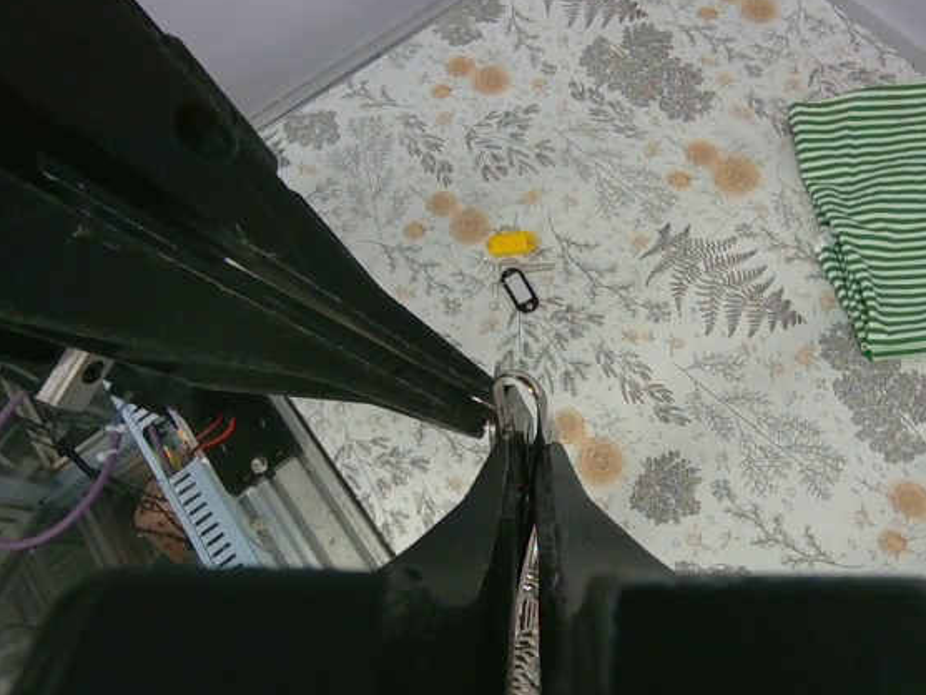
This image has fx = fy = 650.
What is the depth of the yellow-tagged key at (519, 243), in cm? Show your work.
Physical size: about 4.8 cm
Edges: (487, 243), (537, 243)
Size in the image = 537 - 487 = 50 px
Depth = focal length * physical size / size in the image = 650 * 4.8 / 50 = 62.4 cm
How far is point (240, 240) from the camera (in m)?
0.109
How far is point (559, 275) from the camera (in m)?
0.612
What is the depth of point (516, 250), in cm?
61.9
